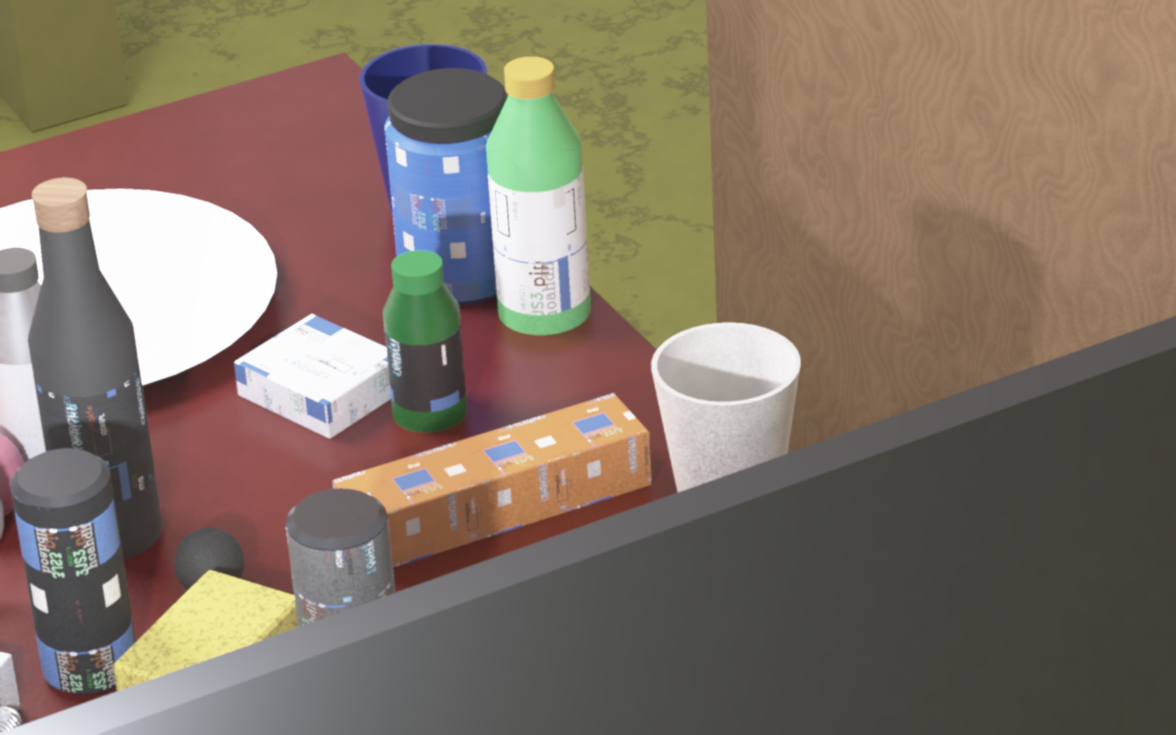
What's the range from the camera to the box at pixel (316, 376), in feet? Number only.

7.0

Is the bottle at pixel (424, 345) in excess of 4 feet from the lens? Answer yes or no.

Yes.

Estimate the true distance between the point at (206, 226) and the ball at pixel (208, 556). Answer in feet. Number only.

1.3

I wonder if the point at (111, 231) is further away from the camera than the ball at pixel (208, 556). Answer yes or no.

Yes.

